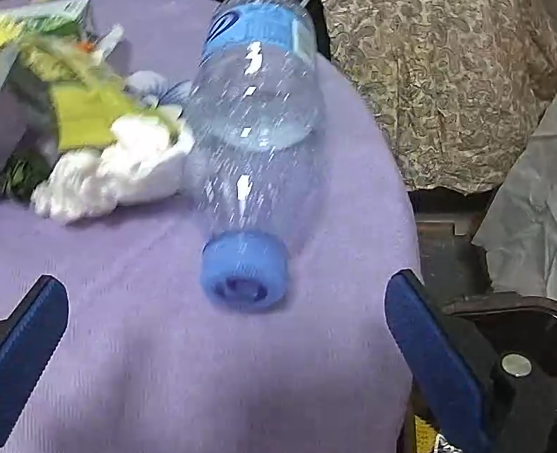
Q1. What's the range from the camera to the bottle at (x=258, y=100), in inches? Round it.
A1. 7

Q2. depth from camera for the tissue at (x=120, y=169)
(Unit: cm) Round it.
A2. 18

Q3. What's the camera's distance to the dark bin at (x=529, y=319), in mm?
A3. 370

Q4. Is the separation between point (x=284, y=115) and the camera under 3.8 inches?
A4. no

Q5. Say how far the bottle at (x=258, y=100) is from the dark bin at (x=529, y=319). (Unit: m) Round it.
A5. 0.35

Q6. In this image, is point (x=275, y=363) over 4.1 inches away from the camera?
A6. yes

